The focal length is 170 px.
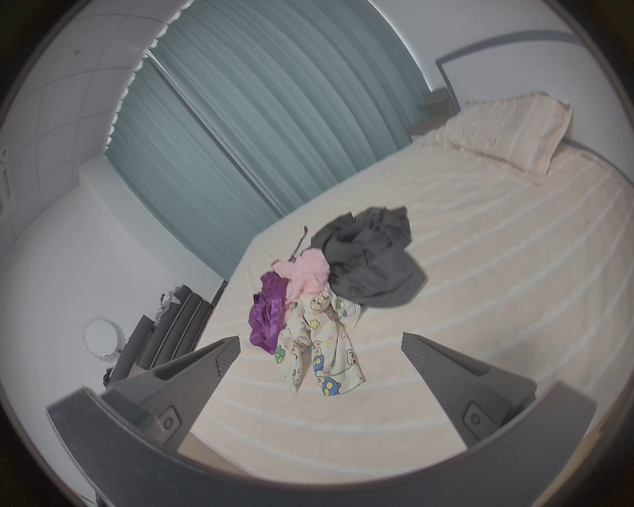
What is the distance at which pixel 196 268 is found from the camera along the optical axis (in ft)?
6.964

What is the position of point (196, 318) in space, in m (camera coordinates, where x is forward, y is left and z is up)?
(1.881, 1.578, -0.845)

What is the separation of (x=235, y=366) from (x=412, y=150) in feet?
4.323

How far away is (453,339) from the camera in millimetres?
213

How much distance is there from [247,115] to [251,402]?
1758 millimetres

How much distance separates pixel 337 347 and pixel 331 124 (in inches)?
57.95

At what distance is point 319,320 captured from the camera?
1.111 ft

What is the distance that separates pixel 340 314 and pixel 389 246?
0.686 feet

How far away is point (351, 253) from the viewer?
443mm

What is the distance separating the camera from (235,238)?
199.5cm

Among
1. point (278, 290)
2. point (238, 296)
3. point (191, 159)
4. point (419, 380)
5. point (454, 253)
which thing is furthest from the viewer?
point (191, 159)

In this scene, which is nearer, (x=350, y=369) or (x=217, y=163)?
(x=350, y=369)

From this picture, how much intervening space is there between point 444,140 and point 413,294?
820 mm

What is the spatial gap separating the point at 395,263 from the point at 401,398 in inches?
10.02

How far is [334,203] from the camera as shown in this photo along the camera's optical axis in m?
0.928

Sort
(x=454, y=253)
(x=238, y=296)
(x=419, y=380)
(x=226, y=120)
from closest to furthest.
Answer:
(x=419, y=380) < (x=454, y=253) < (x=238, y=296) < (x=226, y=120)

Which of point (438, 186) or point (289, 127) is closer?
point (438, 186)

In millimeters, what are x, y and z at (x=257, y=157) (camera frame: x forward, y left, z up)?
(1340, 528, 849)

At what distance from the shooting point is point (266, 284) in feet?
2.011

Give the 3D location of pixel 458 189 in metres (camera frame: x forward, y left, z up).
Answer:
(0.413, -0.439, 0.197)

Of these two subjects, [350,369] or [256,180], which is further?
[256,180]

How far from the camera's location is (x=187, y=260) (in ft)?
6.665

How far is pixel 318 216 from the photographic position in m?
0.933
